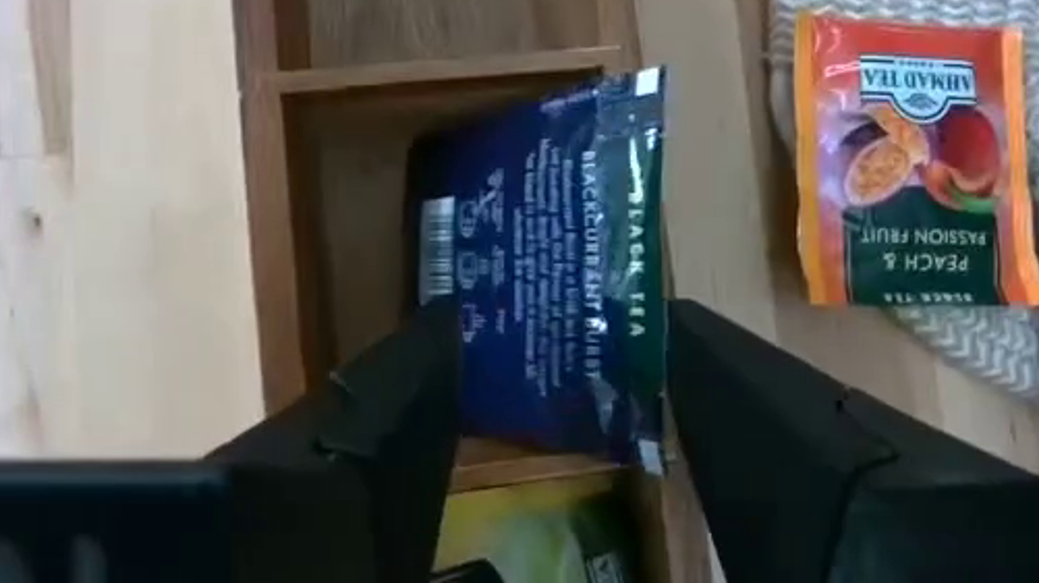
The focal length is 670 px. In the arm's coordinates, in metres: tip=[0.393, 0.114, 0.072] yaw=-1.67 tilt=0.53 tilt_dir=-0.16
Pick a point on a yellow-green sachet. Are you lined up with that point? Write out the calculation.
Yellow-green sachet: at (523, 544)
Where the gripper would land: (572, 332)
Gap right in the picture ≈ -0.008 m
Gap up in the picture ≈ -0.037 m
Picture right, in the arm's axes = (cos(yaw), sin(yaw)) = (cos(-1.67), sin(-1.67)) = (-0.099, -0.995)
Picture up, in the arm's axes = (-sin(yaw), cos(yaw)) = (0.995, -0.099)
Move = gap right × picture right + gap up × picture up = -0.008 × (-0.099, -0.995) + (-0.037) × (0.995, -0.099) = (-0.036, 0.012) m
Target = tip + move = (0.393, 0.114) + (-0.036, 0.012) = (0.357, 0.126) m
Distance to move = √((-0.036)² + 0.012²) = 0.038 m
Lined up (within 0.02 m)? 0.038 ≥ 0.02, so no
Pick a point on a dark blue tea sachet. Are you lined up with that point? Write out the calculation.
Dark blue tea sachet: at (544, 274)
Where the gripper would land: (572, 332)
Gap right in the picture ≈ -0.004 m
Gap up in the picture ≈ 0.011 m
Picture right, in the arm's axes = (cos(yaw), sin(yaw)) = (cos(-1.67), sin(-1.67)) = (-0.099, -0.995)
Picture up, in the arm's axes = (-sin(yaw), cos(yaw)) = (0.995, -0.099)
Move = gap right × picture right + gap up × picture up = -0.004 × (-0.099, -0.995) + 0.011 × (0.995, -0.099) = (0.011, 0.003) m
Target = tip + move = (0.393, 0.114) + (0.011, 0.003) = (0.404, 0.117) m
Distance to move = √(0.011² + 0.003²) = 0.011 m
Lined up (within 0.02 m)? 0.011 < 0.02, so yes
